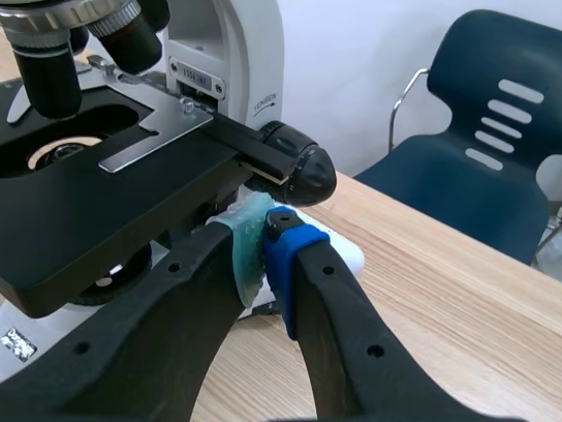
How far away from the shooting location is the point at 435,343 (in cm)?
34.3

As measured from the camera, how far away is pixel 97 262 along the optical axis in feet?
0.521

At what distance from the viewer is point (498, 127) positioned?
3.386 ft

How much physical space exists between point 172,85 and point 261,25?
80mm

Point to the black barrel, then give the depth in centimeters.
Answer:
(49,70), 17.3 centimeters

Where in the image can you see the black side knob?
(301,169)

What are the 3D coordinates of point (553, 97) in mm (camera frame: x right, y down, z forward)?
(641, -267, 911)

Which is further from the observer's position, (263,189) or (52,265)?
(263,189)

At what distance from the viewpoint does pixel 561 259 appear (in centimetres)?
137.3

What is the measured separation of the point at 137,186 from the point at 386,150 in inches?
46.98

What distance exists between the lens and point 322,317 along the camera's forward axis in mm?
79

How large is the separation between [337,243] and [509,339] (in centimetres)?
18.2

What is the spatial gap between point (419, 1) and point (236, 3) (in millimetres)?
1005

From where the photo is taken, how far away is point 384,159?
3.602 feet

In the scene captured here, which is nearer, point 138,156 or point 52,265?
point 52,265

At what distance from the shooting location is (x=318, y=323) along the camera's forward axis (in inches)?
3.23

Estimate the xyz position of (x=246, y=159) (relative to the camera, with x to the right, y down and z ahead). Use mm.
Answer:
(-18, -27, 213)

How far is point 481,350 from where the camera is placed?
342mm

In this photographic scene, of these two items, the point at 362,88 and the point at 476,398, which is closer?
the point at 476,398
